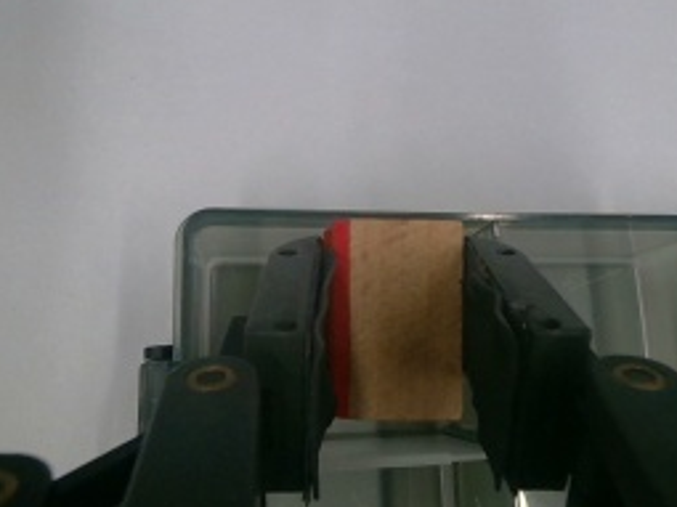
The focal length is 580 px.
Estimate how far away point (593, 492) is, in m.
0.065
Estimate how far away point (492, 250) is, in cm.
8.6
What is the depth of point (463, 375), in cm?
8.6
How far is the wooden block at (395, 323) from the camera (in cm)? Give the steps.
Physical size ≈ 2.9 cm
Edges: (395, 221), (395, 418)
Size in pixels = 418 − 221 = 197 px
Distance = focal length × physical size / size in pixels = 580 × 2.9 / 197 = 8.5 cm
